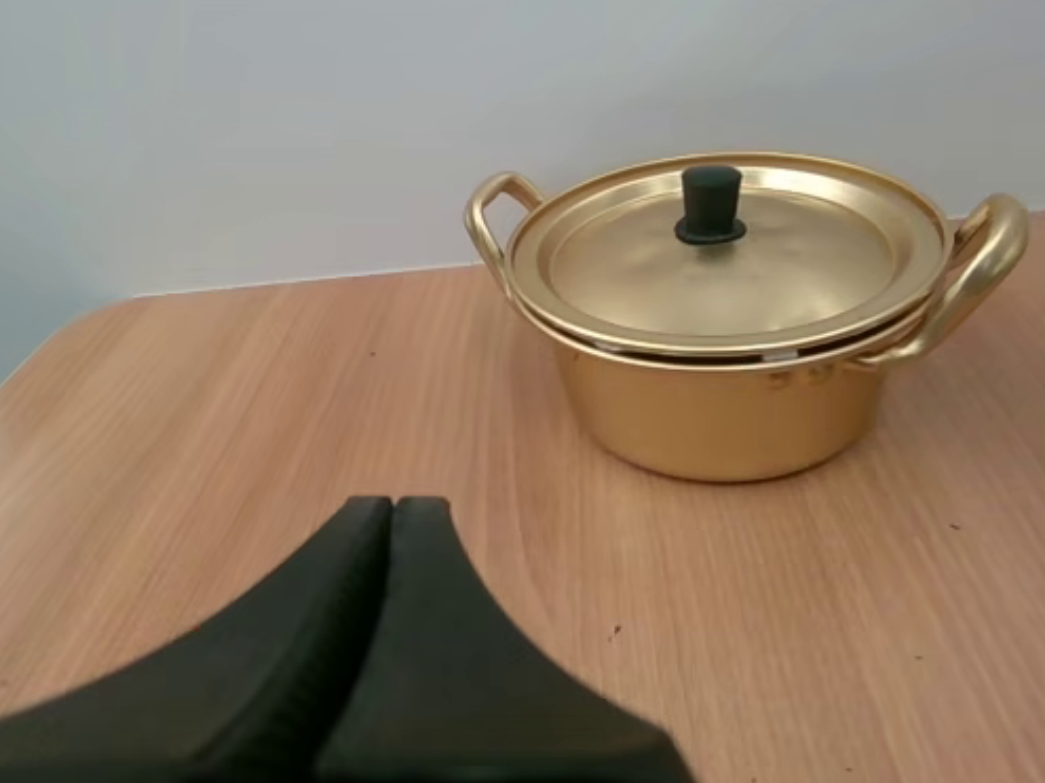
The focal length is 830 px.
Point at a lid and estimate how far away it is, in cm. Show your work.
Pixel: (697, 254)
Edges: (509, 255), (946, 255)
Size in pixels = 946 - 509 = 437 px
Actual size ≈ 16.2 cm
Distance = focal length * actual size / size in pixels = 830 * 16.2 / 437 = 30.8 cm
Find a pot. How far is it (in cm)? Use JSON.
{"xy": [731, 304], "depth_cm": 28.4}
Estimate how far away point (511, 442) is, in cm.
35.7
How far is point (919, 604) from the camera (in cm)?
25.5
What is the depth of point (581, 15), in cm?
42.7
